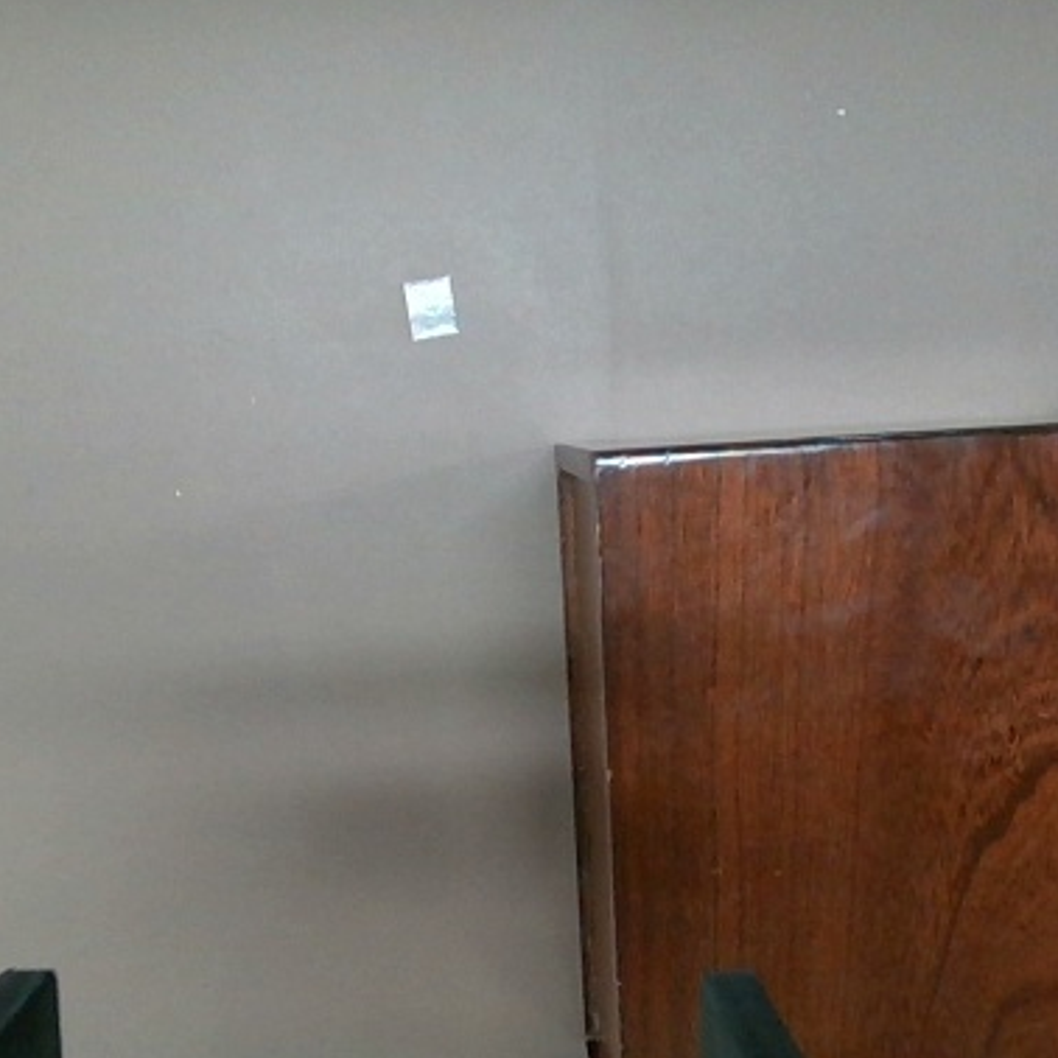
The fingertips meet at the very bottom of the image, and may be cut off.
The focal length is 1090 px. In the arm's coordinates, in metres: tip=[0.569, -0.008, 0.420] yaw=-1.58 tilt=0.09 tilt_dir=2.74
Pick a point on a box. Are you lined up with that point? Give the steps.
Box: pixel (975, 813)
Where the gripper would land: (460, 579)
Offset right in the picture ~ 0.185 m
Offset up in the picture ~ -0.053 m
Picture right, in the arm's axes = (cos(yaw), sin(yaw)) = (cos(-1.58), sin(-1.58)) = (-0.009, -1.000)
Picture up, in the arm's axes = (-sin(yaw), cos(yaw)) = (1.000, -0.009)
Move = offset right * picture right + offset up * picture up = 0.185 * (-0.009, -1.000) + (-0.053) * (1.000, -0.009) = (-0.055, -0.185) m
Target = tip + move = (0.569, -0.008) + (-0.055, -0.185) = (0.514, -0.193) m
Length of the move = sqrt((-0.055)**2 + (-0.185)**2) = 0.193 m
Lined up (within 0.02 m)? 0.193 >= 0.02, so no
